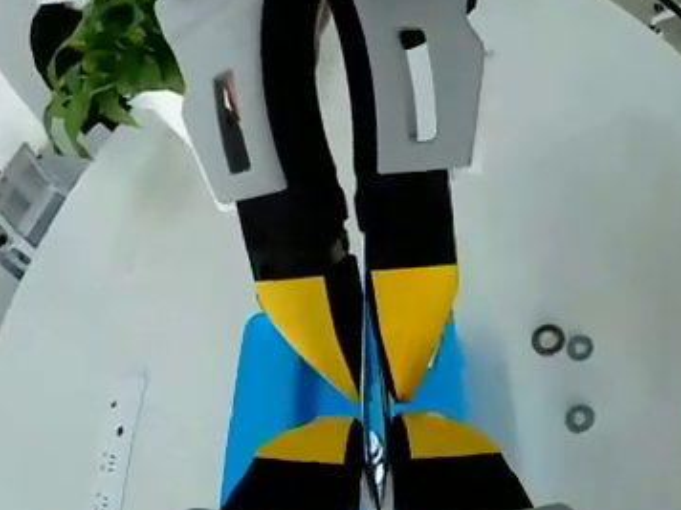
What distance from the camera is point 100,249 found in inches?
21.44

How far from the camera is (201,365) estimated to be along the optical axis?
0.31m

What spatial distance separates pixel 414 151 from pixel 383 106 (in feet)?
0.04

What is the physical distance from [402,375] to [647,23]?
239.8 cm

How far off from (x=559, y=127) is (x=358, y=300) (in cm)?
27.6

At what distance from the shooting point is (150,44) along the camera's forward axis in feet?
1.35

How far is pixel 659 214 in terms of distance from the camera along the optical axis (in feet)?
0.67

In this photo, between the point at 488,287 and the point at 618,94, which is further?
the point at 618,94

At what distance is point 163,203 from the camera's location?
523 mm

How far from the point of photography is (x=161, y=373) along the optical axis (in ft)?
1.06

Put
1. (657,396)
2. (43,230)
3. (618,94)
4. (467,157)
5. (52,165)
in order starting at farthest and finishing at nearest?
(52,165) → (43,230) → (618,94) → (657,396) → (467,157)

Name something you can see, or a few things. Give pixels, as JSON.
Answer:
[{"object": "thin metal tweezers", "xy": [370, 488]}]

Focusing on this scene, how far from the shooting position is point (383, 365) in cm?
10.9

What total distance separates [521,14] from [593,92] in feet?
0.75

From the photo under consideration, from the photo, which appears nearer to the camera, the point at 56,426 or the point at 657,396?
the point at 657,396

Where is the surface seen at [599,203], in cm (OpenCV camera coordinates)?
(17.6, -3.4, 23.4)

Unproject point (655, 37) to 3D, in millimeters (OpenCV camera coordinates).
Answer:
(349, -243, 301)

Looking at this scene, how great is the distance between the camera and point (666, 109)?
245mm
